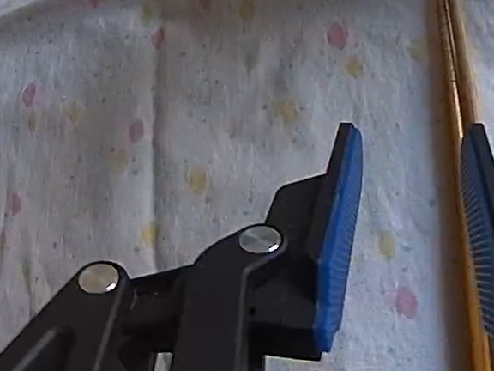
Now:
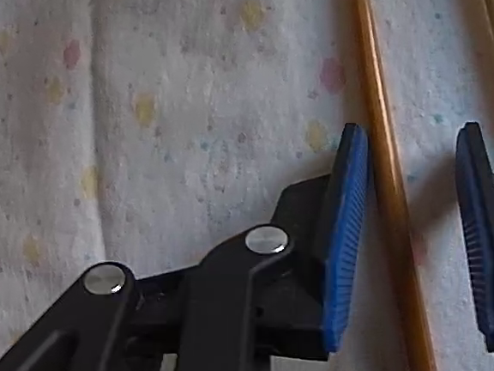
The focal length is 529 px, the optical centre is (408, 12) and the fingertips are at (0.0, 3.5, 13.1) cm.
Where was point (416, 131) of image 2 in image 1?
[414, 212]
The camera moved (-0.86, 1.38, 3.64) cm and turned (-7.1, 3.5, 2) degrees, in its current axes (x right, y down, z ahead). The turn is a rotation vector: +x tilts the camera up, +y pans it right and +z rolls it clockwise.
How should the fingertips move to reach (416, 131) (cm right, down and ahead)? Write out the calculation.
Same point in image 1: (414, 212)
Lens distortion: noticeable, but triangulation still works here
Without the rotation = (414, 212) rotated by (7.1, -3.5, -2) degrees = (388, 140)
Disparity in x = 388 - 416 = -28 px
Pixels from centre = 388 - 408 = -20 px
Depth = (focal length · move right - pixels from centre · move ahead) / disparity = (529 · (-0.86) - (-20) · 3.64) / (-28) = (-454.94 - (-72.8)) / (-28) = -382.14 / (-28) = 13.6 cm
Right of the camera = (x - centre x) · depth / focal length = (416 - 408) · 13.6 / 529 = 0.2 cm
Down from the camera = (y - centre y) · depth / focal length = (131 - 12) · 13.6 / 529 = 3.1 cm
Offset = (right, down, depth) - fingertips = (0.2, 3.1, 13.6) - (0.0, 3.5, 13.1) = (0.2, -0.4, 0.5) cm
Between the fingers? maybe
